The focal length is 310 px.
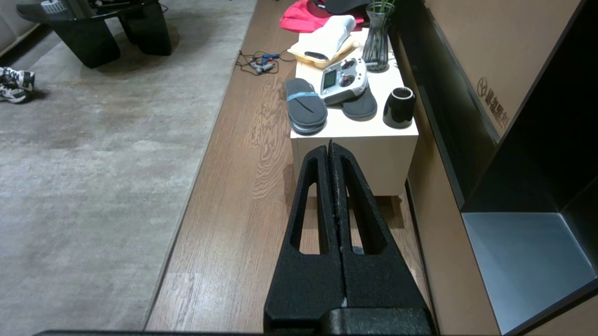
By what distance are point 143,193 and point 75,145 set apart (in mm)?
567

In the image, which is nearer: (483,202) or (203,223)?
(483,202)

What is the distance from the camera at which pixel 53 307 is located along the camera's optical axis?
1040 mm

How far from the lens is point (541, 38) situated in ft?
1.701

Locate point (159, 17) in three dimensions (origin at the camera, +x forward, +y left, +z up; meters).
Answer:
(1.948, 0.886, 0.953)

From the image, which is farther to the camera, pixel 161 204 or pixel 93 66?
pixel 93 66

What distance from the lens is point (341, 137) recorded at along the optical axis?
93.8 centimetres

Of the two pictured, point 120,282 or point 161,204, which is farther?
point 161,204

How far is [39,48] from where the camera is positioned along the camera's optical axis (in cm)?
231.6

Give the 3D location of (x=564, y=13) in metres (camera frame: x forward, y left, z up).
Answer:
(0.470, -0.410, 0.239)

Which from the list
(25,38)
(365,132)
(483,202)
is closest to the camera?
(483,202)

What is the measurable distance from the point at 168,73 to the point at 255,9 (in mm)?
1032

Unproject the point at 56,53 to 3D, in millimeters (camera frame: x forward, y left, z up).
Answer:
(2251, 1783, 839)

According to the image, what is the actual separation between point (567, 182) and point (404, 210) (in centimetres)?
58.8

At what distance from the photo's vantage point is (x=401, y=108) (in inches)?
36.16

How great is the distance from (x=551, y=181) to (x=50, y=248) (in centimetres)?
163.1

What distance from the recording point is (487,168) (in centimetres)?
67.7

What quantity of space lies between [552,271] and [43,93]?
8.442ft

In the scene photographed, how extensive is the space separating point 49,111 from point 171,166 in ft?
3.177

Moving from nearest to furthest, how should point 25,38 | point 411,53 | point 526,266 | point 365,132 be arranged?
point 526,266 → point 365,132 → point 411,53 → point 25,38

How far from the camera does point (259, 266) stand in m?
1.097

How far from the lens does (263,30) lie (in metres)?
2.302

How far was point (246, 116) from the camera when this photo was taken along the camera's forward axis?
65.32 inches
